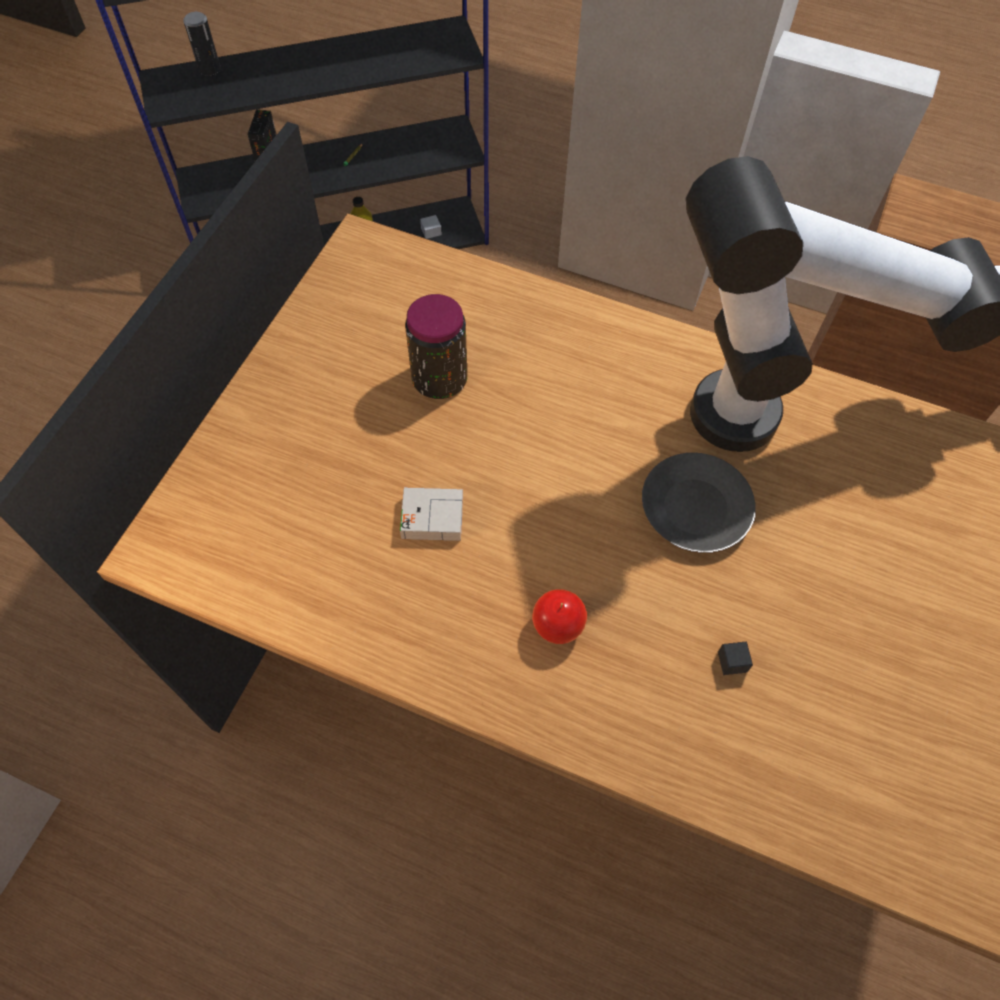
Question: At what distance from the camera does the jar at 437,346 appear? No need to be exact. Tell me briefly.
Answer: Approximately 1.3 m.

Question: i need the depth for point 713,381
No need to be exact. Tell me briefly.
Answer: 1.4 m, roughly.

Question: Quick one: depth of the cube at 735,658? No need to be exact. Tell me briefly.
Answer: I'd estimate 1.2 m.

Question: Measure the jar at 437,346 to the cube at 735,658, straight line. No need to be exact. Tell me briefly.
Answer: Best guess: 0.6 m.

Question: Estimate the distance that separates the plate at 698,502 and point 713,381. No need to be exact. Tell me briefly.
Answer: About 0.2 m.

